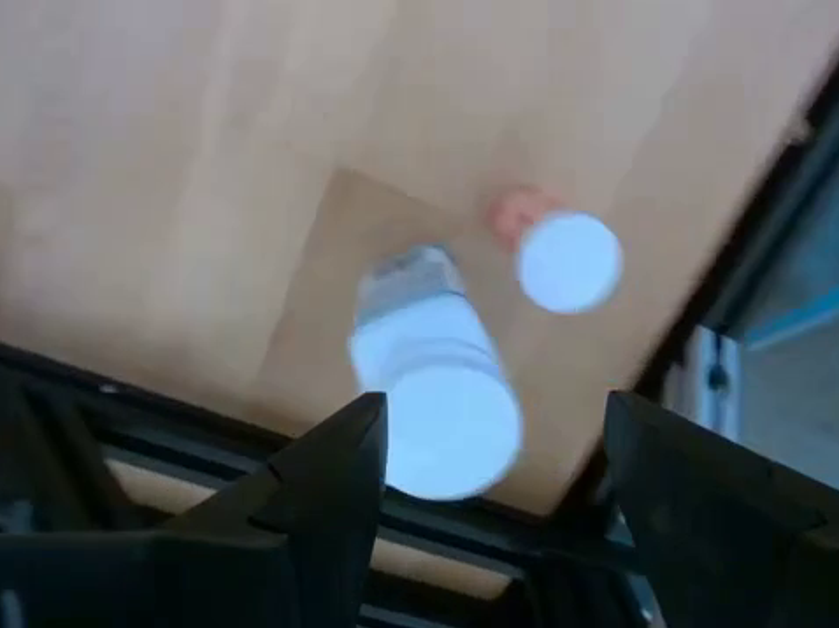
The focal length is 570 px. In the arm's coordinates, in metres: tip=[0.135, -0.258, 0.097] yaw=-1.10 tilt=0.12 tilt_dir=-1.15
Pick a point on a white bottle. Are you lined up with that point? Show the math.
White bottle: pixel (432, 376)
Where the gripper would land: (471, 365)
Error right in the image ≈ -0.010 m
Error up in the image ≈ -0.002 m
Image right, in the arm's axes = (cos(yaw), sin(yaw)) = (cos(-1.10), sin(-1.10)) = (0.454, -0.891)
Image up, in the arm's axes = (-sin(yaw), cos(yaw)) = (0.891, 0.454)
Move = error right × image right + error up × image up = -0.010 × (0.454, -0.891) + (-0.002) × (0.891, 0.454) = (-0.006, 0.008) m
Goal = tip + move = (0.135, -0.258) + (-0.006, 0.008) = (0.129, -0.250) m
Distance to move = √((-0.006)² + 0.008²) = 0.010 m
Lined up (within 0.02 m)? 0.010 < 0.02, so yes
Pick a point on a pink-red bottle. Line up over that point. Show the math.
Pink-red bottle: pixel (550, 255)
Where the gripper would land: (471, 365)
Error right in the image ≈ 0.023 m
Error up in the image ≈ 0.021 m
Image right, in the arm's axes = (cos(yaw), sin(yaw)) = (cos(-1.10), sin(-1.10)) = (0.454, -0.891)
Image up, in the arm's axes = (-sin(yaw), cos(yaw)) = (0.891, 0.454)
Move = error right × image right + error up × image up = 0.023 × (0.454, -0.891) + 0.021 × (0.891, 0.454) = (0.029, -0.011) m
Goal = tip + move = (0.135, -0.258) + (0.029, -0.011) = (0.164, -0.269) m
Distance to move = √(0.029² + (-0.011)²) = 0.031 m
Lined up already (within 0.02 m)? 0.031 ≥ 0.02, so no
